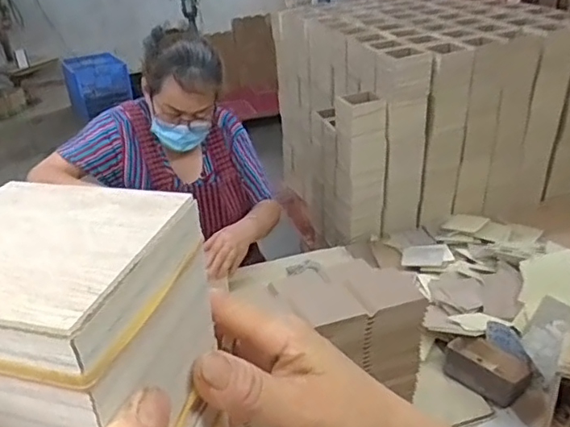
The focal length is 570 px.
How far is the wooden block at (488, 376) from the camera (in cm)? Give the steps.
Opposite edges: (447, 344), (524, 391)
Actual span: about 15.4 cm
Span in pixels = sqrt((524 - 447)^2 + (391 - 344)^2) = 90 px
Depth = focal length * actual span / span in pixels = 570 * 15.4 / 90 = 97.5 cm
